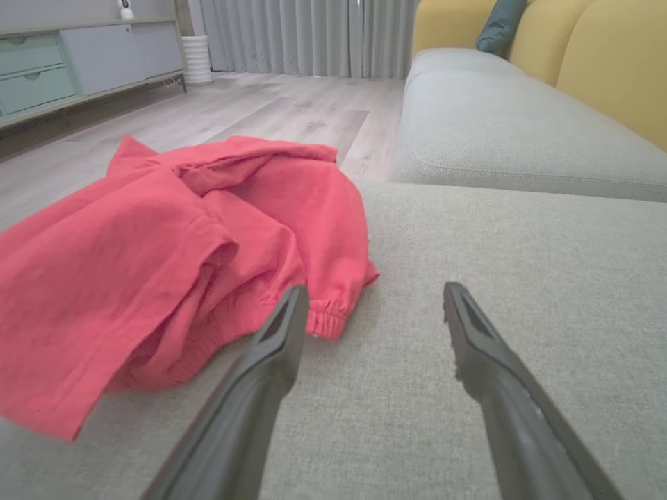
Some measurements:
Is point [80, 147] at less than 100 inches from the camera?
yep

how far is point [126, 230] from point [133, 348] in real life
I need it in inches.
2.2 inches

How far does point [533, 255] lie from the point of view of this shot in inches?
10.8 inches

What's nearer the camera in this picture, point [281, 80] or point [126, 230]?
point [126, 230]

Not the pixel distance, the real one: how far is point [80, 147] from point [103, 297] in inches?
80.1 inches

